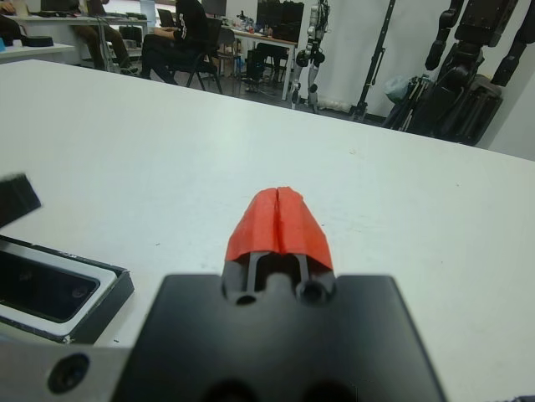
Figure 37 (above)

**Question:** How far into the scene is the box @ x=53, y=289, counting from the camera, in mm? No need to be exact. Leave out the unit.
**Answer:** 140

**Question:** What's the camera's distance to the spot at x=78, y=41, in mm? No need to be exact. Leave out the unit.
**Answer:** 2713

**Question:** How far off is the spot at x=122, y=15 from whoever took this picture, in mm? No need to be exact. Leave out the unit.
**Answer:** 3147

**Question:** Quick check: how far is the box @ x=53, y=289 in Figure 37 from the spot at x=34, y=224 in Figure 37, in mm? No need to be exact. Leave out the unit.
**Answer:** 102

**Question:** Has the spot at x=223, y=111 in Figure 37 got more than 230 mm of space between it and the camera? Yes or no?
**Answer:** Yes.

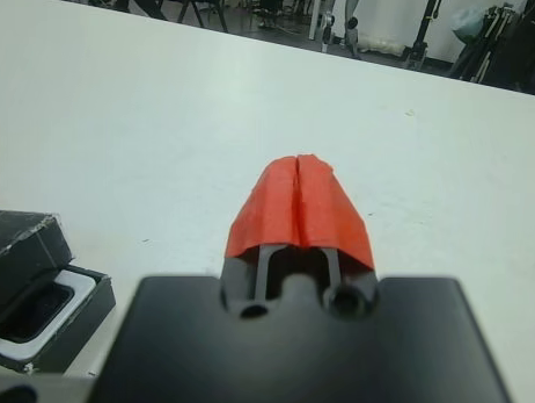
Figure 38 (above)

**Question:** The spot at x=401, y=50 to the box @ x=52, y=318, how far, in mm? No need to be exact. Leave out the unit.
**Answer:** 3522

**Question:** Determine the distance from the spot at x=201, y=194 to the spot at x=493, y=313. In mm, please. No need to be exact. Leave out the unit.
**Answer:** 200

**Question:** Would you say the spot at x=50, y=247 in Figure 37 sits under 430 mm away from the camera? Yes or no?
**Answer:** Yes.

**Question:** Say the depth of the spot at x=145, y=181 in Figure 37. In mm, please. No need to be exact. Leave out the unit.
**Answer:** 271

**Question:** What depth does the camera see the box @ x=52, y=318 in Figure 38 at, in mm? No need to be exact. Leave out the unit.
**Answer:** 148

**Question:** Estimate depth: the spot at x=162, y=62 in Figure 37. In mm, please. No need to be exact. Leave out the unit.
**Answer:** 2348

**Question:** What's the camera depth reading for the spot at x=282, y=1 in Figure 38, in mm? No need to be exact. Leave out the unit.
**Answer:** 3614

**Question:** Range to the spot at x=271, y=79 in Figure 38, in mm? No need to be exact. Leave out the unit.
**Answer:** 458

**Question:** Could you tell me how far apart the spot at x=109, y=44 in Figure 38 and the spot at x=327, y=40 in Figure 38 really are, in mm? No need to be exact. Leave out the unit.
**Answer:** 2805

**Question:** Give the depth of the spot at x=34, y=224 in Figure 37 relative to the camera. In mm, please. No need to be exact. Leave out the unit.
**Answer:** 202

